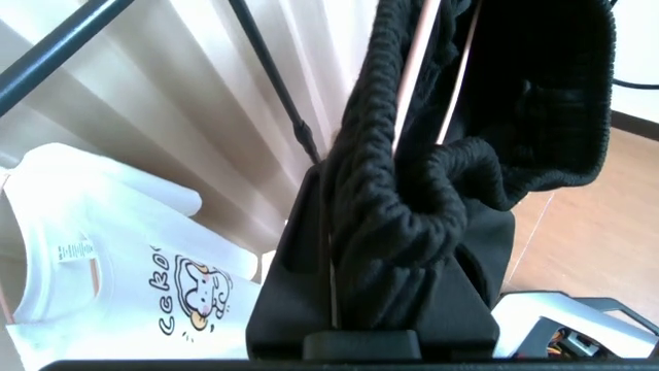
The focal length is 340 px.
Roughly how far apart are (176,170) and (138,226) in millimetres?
231

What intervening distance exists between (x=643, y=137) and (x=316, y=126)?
1313 millimetres

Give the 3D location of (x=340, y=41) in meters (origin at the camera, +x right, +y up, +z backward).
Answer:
(0.048, 0.462, -1.081)

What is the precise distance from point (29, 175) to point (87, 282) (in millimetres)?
152

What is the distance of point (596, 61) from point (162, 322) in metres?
0.598

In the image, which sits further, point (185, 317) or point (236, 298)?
point (236, 298)

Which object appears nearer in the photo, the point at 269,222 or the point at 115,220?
the point at 115,220

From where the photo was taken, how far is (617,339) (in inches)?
33.78

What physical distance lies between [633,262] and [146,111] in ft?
5.084

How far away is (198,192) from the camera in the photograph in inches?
34.55

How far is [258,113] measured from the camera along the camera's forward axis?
3.139ft

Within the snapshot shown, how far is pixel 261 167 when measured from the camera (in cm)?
109.7

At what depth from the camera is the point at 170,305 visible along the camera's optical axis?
56.0cm

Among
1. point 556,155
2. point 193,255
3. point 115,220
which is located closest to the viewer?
point 556,155

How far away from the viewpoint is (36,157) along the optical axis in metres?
0.452

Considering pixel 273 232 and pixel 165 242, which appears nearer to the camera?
pixel 165 242

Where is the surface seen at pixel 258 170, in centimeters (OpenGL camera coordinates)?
(-21.5, 5.1, -109.8)

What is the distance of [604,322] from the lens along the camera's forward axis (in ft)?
2.900

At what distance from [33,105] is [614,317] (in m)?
1.377

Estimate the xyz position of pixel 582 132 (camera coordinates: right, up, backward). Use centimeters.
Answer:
(12.7, 2.7, -16.6)

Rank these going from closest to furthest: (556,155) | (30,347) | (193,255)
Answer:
(556,155), (30,347), (193,255)

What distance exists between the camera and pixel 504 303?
964 millimetres

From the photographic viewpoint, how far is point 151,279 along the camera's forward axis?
53.6 cm
